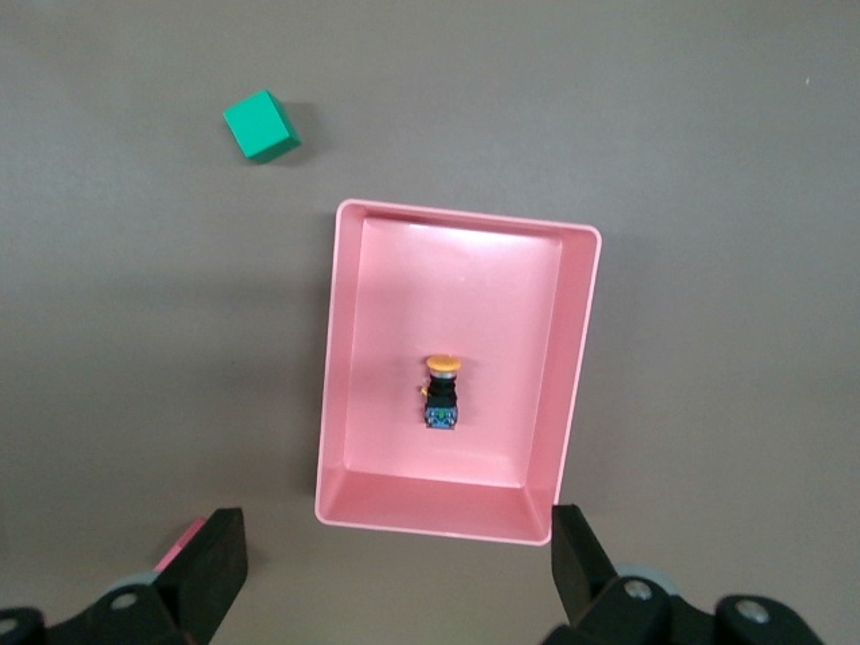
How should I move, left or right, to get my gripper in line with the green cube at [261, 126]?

Left

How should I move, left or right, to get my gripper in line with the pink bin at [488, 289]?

Right

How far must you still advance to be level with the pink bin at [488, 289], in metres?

0.422 m

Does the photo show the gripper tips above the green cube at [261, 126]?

No

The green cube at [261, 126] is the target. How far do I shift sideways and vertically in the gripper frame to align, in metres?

Left by 0.152 m; up by 0.211 m

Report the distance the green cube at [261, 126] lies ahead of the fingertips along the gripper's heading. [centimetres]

36.6 cm

